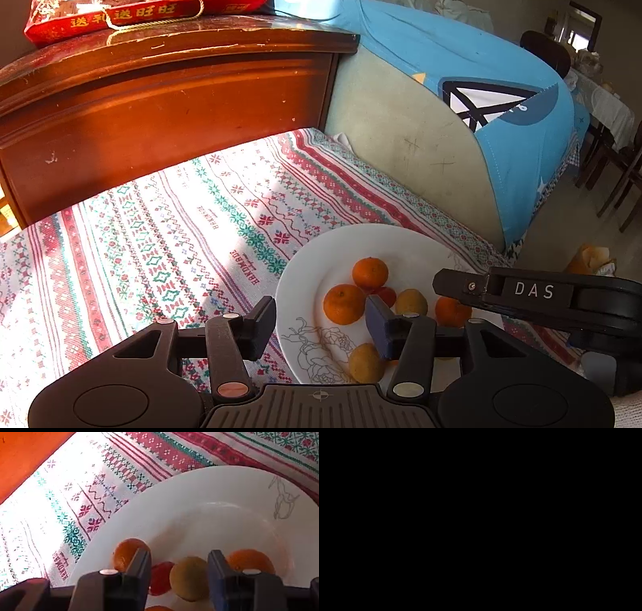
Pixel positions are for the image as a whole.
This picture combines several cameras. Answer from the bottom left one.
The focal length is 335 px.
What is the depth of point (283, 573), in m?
0.186
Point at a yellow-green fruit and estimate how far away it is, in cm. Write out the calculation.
Position in the image: (189, 579)
Opposite edges: (187, 556), (189, 602)
Size in the image = sqrt((189 - 187)^2 + (602 - 556)^2) = 46 px
True size ≈ 2.9 cm
Distance = focal length * true size / size in the image = 335 * 2.9 / 46 = 21.1 cm
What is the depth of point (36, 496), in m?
0.378
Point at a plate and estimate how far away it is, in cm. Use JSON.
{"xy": [270, 509], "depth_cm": 21.7}
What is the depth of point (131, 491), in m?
0.314
